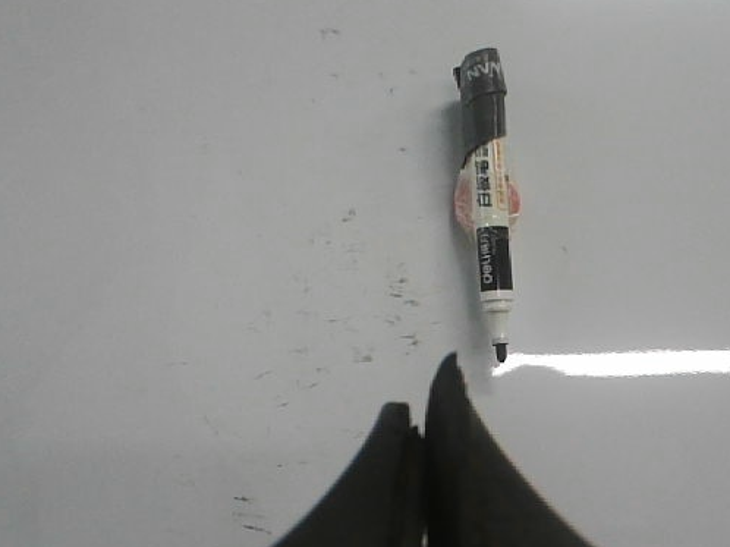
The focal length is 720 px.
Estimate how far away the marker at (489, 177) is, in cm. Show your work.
Actual size ≈ 12.4 cm
Edge pixels: (476, 51), (507, 342)
Size in pixels = sqrt((507 - 476)^2 + (342 - 51)^2) = 293 px
Distance = focal length * actual size / size in pixels = 720 * 12.4 / 293 = 30.5 cm
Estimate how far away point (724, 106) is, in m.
0.326
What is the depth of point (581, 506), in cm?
31.0
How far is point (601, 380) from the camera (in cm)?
31.5
